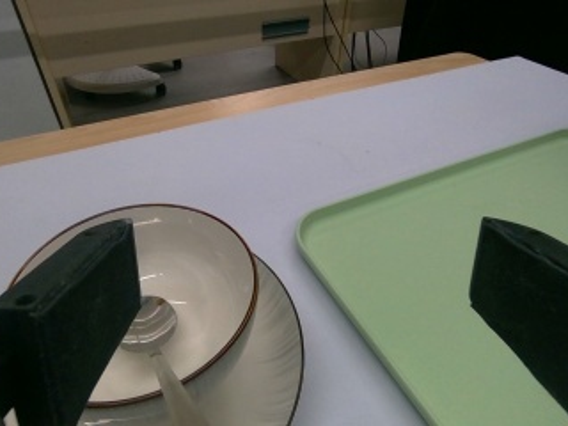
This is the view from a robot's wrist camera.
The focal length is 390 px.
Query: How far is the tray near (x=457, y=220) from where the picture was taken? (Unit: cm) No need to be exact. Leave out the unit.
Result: 33
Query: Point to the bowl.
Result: (x=190, y=274)
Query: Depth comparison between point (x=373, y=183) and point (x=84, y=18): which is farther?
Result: point (x=84, y=18)
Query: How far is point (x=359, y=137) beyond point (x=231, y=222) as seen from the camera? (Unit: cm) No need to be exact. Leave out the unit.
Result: 11
